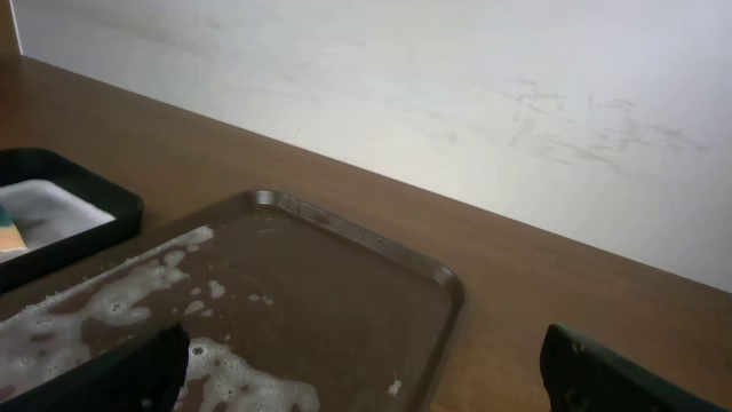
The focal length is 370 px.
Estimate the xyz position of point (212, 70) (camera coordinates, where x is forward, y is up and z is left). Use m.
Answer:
(0.701, 0.255, 0.286)

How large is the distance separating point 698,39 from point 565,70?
0.142 meters

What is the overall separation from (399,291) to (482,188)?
0.293 meters

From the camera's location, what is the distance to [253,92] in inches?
27.10

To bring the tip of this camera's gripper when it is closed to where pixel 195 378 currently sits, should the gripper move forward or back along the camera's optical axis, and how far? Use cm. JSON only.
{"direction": "forward", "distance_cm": 16.4}

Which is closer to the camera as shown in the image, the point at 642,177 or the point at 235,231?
the point at 235,231

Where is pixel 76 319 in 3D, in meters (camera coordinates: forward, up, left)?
(0.279, -0.088, 0.218)

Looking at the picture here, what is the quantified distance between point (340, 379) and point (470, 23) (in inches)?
19.34

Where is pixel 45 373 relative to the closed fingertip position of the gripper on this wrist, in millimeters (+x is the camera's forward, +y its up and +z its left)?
(146, -76, 207)

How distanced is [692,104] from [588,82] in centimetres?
12.5

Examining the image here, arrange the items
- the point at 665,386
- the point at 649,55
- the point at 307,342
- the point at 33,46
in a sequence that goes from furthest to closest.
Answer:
1. the point at 33,46
2. the point at 649,55
3. the point at 307,342
4. the point at 665,386

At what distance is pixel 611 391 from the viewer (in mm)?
69

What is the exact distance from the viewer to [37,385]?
23.4cm

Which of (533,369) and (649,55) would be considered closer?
(533,369)

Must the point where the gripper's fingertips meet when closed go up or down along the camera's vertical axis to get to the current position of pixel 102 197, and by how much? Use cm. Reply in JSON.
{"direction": "up", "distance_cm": 4.2}

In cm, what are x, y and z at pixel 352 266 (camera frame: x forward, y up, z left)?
(40.8, -6.7, 1.1)

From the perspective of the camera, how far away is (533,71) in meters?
0.520

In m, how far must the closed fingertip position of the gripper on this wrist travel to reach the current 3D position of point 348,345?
0.233

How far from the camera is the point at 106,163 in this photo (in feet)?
1.644

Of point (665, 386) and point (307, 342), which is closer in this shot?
point (665, 386)

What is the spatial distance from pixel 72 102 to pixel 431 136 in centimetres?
64.6

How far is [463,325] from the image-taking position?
0.363 metres

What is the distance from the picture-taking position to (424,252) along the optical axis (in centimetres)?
46.7

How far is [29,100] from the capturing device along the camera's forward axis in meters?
0.637

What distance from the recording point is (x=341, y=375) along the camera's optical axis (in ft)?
0.932

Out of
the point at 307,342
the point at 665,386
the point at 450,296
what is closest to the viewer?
the point at 665,386

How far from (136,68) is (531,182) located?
795 mm
